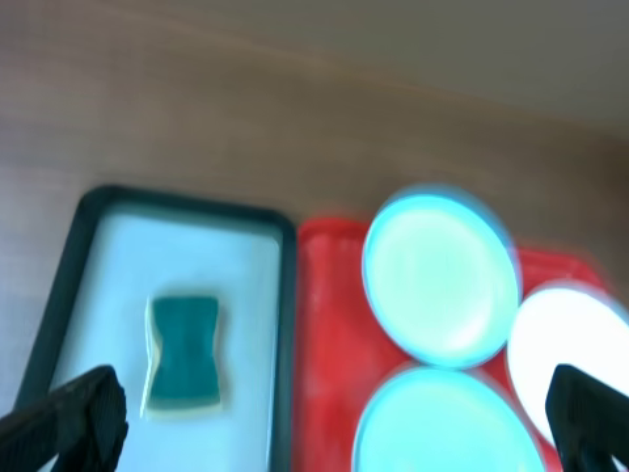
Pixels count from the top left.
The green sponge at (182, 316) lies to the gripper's left.
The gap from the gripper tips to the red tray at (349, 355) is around 31 cm.
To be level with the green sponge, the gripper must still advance 21 cm.
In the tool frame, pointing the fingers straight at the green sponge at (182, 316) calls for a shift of 12 cm to the left and 13 cm down.
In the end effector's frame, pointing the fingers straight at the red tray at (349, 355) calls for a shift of 1 cm to the right and 20 cm down.
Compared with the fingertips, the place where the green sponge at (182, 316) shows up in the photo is higher.
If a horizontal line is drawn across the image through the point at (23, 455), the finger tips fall above it.
